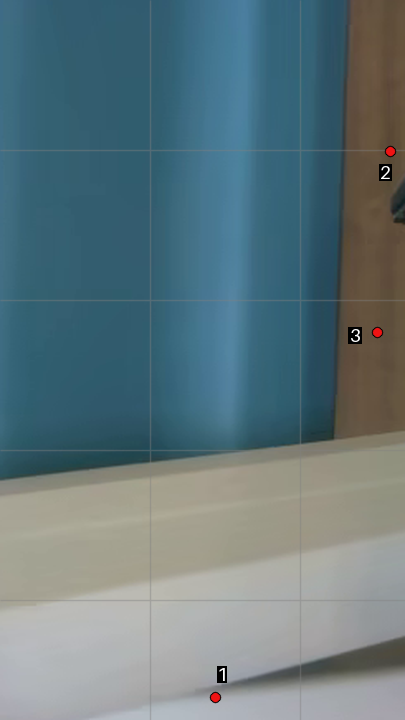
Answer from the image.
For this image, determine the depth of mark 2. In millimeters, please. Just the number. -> 361
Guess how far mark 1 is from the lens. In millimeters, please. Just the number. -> 87
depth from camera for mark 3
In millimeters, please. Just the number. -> 359
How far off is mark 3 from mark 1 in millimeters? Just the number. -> 305
